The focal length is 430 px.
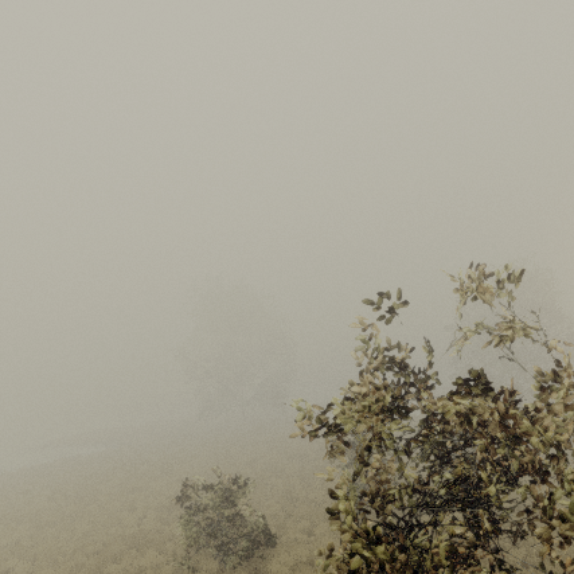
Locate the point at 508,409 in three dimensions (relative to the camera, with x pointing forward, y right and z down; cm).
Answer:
(426, 231, 130)

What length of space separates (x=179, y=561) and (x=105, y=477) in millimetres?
17862

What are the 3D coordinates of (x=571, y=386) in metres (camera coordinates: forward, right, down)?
(4.73, 3.30, 1.18)

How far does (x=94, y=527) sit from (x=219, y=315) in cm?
3376

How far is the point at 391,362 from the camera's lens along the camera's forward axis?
6000 millimetres

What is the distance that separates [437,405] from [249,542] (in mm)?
10417

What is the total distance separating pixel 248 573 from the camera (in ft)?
39.9

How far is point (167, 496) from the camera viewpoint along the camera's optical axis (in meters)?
21.6

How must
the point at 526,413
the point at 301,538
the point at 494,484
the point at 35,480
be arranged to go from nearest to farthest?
the point at 494,484 < the point at 526,413 < the point at 301,538 < the point at 35,480

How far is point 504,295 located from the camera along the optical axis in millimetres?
4632

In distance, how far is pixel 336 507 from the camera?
419cm

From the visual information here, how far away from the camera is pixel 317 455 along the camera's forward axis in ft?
88.6

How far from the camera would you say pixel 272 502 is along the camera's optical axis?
60.2ft

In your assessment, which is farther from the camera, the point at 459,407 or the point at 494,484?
the point at 494,484

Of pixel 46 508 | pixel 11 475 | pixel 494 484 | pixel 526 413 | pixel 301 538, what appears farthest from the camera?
pixel 11 475

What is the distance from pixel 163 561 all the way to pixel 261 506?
6.00 m

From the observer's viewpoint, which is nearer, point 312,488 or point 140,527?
point 140,527

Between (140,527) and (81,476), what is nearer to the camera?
(140,527)

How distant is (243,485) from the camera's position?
42.5ft
